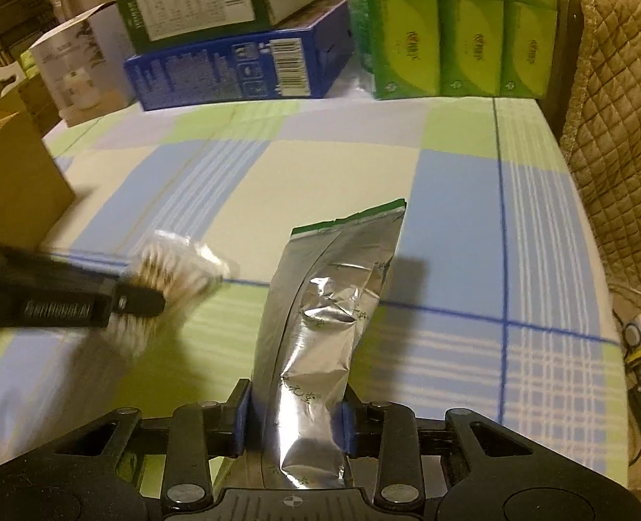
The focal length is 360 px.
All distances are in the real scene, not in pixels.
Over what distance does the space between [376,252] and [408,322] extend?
0.081 meters

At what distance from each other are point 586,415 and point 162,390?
0.251 m

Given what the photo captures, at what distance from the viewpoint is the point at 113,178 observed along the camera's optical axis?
1.185ft

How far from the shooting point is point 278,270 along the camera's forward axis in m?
0.157

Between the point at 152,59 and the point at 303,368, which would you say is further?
the point at 152,59

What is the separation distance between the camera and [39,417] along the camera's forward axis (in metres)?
0.181

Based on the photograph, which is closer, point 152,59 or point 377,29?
point 377,29

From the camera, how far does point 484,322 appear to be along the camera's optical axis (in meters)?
0.201

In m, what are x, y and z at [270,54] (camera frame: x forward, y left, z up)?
(0.372, 0.053, 0.239)

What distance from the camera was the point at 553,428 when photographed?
6.00 inches

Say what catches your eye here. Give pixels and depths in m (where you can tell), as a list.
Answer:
- quilted cover [625,133]
- table [342,182]: 0.298 m
- cardboard carton [0,182]: 0.245 m

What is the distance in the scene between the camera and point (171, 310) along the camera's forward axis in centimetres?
22.0

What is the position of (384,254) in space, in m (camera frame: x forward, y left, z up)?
(0.142, -0.025, 0.003)

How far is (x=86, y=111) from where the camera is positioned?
494mm

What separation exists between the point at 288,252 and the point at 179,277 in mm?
96

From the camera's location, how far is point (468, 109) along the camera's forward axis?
0.368 meters

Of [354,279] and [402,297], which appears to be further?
[402,297]

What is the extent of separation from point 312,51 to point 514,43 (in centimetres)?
24.2
